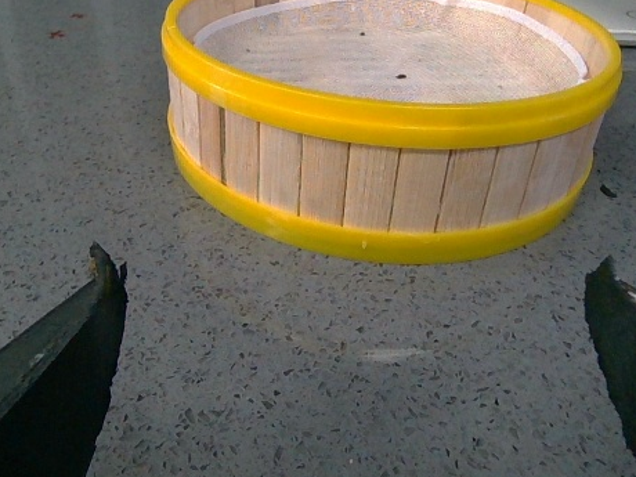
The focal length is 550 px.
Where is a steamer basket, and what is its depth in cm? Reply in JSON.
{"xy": [364, 176], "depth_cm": 19.8}
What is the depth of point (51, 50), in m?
0.390
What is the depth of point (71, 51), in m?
0.389
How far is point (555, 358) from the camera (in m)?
0.181
